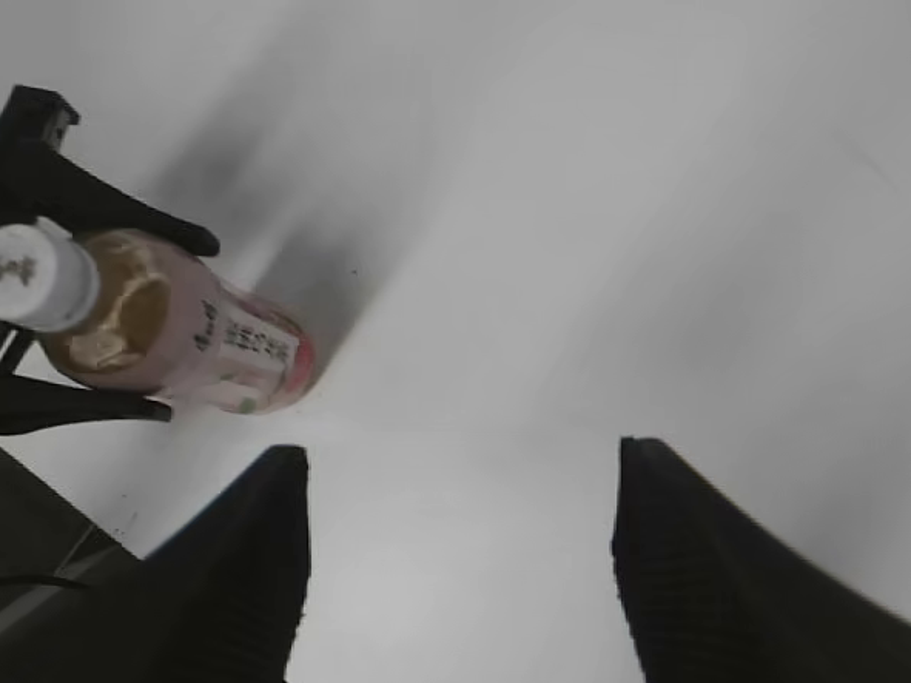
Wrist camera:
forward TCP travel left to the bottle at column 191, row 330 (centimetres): 16.3
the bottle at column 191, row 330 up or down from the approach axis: down
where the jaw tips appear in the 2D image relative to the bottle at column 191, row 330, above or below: below
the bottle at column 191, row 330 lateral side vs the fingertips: left
